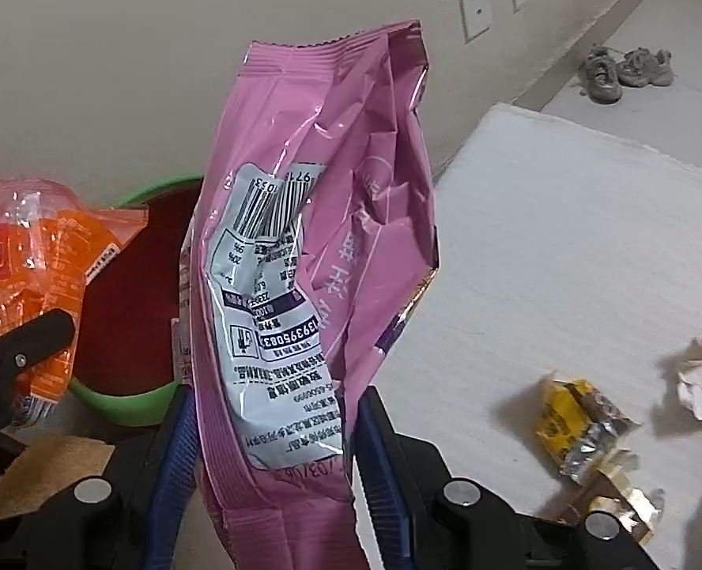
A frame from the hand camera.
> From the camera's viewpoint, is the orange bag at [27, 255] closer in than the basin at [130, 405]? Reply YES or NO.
YES.
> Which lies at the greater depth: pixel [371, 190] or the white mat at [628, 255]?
The white mat at [628, 255].
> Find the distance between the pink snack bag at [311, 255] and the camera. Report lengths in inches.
4.4 in.
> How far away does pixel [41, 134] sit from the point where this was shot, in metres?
0.402 m.
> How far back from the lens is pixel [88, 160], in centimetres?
45.5 cm.
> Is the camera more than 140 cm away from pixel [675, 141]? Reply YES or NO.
NO.
